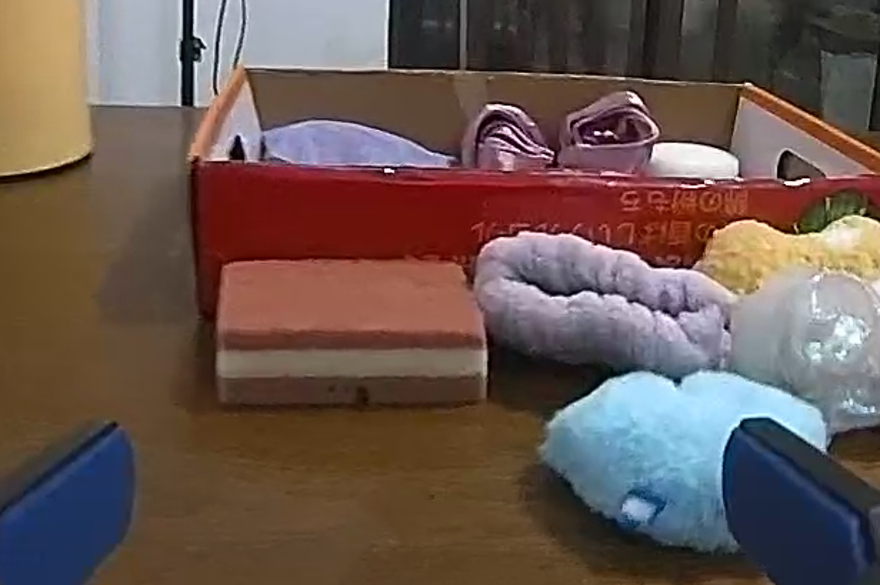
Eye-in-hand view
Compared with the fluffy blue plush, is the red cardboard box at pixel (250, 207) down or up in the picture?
up
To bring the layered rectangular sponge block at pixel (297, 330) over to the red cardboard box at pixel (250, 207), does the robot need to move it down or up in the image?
up
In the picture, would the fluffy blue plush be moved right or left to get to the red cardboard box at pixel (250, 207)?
left
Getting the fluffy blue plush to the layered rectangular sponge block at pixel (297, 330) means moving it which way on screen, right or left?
left
